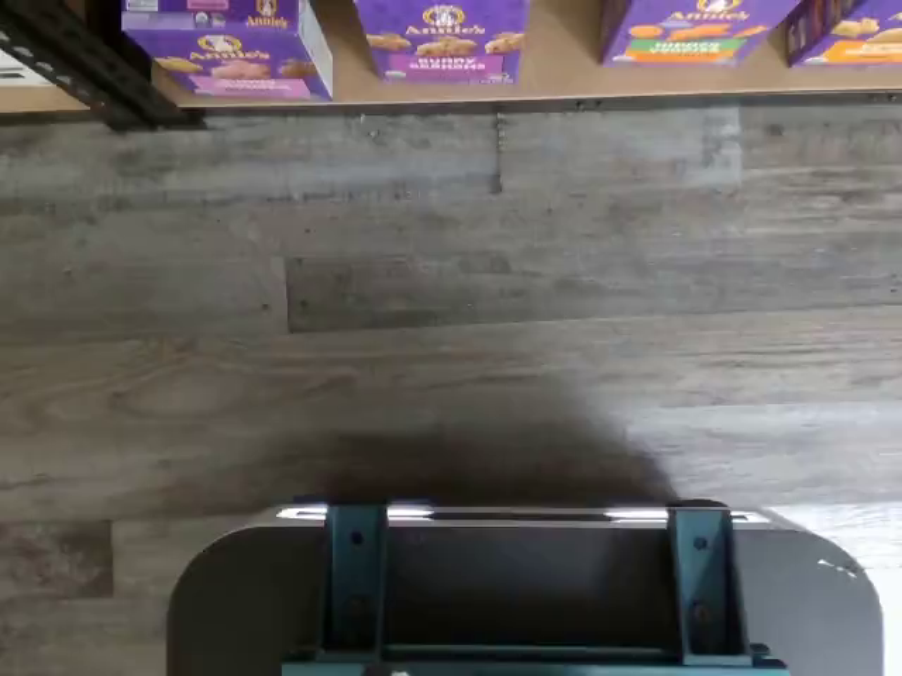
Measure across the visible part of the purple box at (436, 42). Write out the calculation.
Real span ≈ 13.6 cm
Edge pixels: (369, 42), (523, 42)
Apparent span = 523 − 369 = 154 px
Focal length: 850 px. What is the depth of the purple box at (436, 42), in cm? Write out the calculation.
Depth = focal length × real span / apparent span = 850 × 13.6 / 154 = 75.1 cm
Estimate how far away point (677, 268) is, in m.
0.933
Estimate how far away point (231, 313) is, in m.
0.937
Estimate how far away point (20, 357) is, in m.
0.937
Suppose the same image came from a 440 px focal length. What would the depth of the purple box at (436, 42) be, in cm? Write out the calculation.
Depth = focal length × real span / apparent span = 440 × 13.6 / 154 = 38.9 cm
